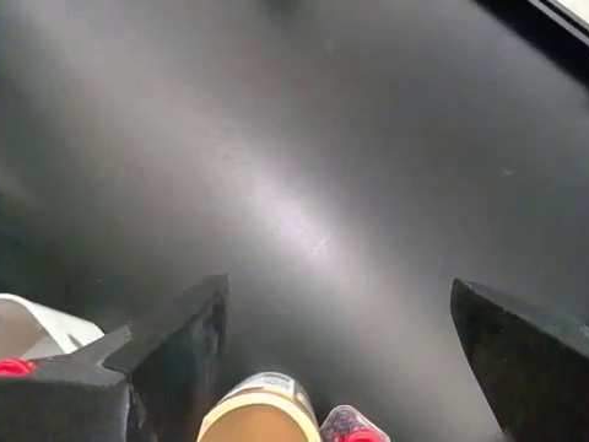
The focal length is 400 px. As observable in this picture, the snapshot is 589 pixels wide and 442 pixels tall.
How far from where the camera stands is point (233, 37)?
0.35 metres

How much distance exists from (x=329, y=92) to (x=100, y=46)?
20.4 cm

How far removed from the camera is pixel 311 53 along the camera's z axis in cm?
35.1

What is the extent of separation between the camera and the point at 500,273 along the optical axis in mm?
296

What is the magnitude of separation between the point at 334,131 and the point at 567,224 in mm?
201

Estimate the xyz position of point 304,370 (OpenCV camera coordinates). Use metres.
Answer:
(0.007, 0.104, 0.277)

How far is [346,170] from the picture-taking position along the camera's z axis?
32.0 cm

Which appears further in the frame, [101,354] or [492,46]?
[492,46]

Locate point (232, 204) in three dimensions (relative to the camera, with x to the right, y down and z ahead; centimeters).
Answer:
(-4.8, -1.3, 31.1)

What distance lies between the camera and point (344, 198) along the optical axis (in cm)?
31.3

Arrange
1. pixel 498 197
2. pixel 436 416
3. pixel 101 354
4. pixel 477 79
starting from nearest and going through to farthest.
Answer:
pixel 101 354 → pixel 436 416 → pixel 498 197 → pixel 477 79

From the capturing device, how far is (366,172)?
1.047 feet

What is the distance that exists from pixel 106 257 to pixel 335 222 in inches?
6.83

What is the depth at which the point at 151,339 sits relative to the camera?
0.226 feet

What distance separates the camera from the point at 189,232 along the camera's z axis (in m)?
0.30

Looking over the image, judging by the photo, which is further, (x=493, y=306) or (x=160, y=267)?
(x=160, y=267)

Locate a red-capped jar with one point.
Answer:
(351,426)

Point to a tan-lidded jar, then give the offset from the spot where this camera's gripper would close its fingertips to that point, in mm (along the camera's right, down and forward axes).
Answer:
(261, 421), offset (-29, 65, 59)
